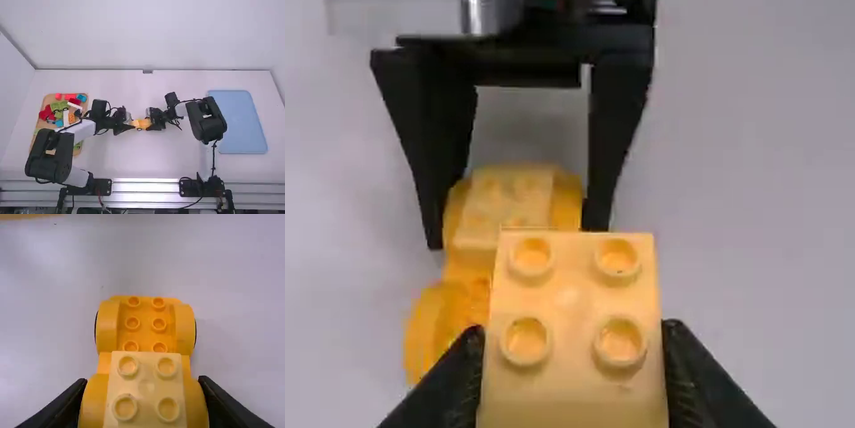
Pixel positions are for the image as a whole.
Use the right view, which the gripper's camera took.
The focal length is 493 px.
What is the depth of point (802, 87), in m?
0.28
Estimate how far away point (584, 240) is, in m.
0.10
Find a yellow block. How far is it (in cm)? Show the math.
Position in the image: (574, 414)
Endpoints: (485, 346), (662, 346)
Apparent size = 662 - 485 = 177 px
Real size ≈ 3.1 cm
Distance from the camera = focal length · real size / apparent size = 493 · 3.1 / 177 = 8.6 cm
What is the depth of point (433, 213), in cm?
19.2
